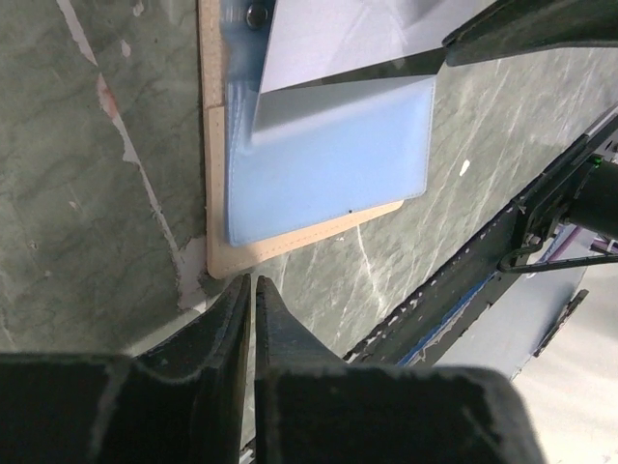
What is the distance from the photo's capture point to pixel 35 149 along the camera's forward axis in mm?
88

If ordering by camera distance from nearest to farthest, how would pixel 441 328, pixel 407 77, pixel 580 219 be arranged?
pixel 407 77
pixel 441 328
pixel 580 219

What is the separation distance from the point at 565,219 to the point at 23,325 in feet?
1.44

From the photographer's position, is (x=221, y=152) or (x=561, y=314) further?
(x=561, y=314)

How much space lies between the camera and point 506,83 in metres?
0.24

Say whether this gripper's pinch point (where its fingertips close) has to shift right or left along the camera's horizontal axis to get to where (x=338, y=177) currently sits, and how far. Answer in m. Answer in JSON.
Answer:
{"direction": "right", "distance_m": 0.030}

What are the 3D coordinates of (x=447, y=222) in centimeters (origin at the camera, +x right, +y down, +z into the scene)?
(8.5, -0.6, 26.7)

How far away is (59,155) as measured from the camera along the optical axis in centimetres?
9.2

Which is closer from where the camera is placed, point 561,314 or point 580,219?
point 580,219

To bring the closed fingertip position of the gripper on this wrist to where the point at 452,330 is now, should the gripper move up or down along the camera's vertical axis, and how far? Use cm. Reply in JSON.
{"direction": "down", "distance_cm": 6.3}

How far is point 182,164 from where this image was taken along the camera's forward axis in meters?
0.12

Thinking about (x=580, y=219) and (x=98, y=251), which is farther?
(x=580, y=219)

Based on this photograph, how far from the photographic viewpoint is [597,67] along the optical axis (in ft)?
1.10

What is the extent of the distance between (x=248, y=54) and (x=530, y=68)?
0.682ft

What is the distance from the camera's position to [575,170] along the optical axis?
38.7cm

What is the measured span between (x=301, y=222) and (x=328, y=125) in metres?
0.04

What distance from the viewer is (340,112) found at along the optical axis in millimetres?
137

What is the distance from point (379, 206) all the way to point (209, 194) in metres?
0.08

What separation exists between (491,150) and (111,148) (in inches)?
9.10

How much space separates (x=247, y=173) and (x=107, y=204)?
0.04 metres

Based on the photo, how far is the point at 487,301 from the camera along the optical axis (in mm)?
400

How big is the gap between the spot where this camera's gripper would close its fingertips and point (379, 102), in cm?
7.8

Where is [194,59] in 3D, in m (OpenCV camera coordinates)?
(-0.030, -0.045, 0.105)

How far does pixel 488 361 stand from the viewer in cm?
54.5

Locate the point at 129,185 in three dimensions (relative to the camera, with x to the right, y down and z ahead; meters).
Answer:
(-0.048, -0.013, 0.108)

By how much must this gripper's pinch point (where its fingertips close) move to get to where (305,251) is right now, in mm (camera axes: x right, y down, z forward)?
(18, -10, 27)

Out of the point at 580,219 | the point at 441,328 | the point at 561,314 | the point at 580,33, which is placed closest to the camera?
the point at 580,33
